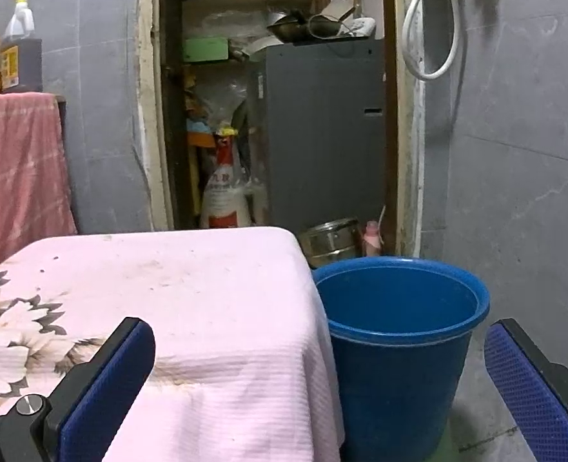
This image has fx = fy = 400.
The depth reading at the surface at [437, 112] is 41 in.
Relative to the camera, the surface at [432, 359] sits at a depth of 17 in.
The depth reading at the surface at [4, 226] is 22 in.
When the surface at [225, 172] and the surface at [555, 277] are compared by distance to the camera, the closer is the surface at [555, 277].
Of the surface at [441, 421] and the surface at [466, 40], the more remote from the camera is the surface at [466, 40].
